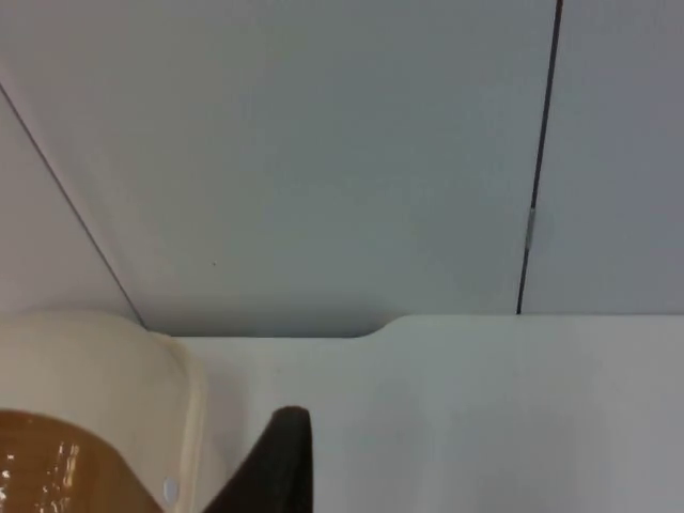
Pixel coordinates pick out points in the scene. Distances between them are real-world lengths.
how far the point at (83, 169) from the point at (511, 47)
Approx. 347 millimeters.

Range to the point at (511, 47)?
Approx. 419 millimeters.

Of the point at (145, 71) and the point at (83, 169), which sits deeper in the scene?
The point at (83, 169).

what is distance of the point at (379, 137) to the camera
Approx. 484 millimeters.

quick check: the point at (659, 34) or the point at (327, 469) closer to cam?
The point at (659, 34).

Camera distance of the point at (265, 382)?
Approx. 612 millimeters.

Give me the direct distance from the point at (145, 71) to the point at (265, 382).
Approx. 295 millimeters.

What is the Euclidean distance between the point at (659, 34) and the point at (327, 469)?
Approx. 399 millimeters.

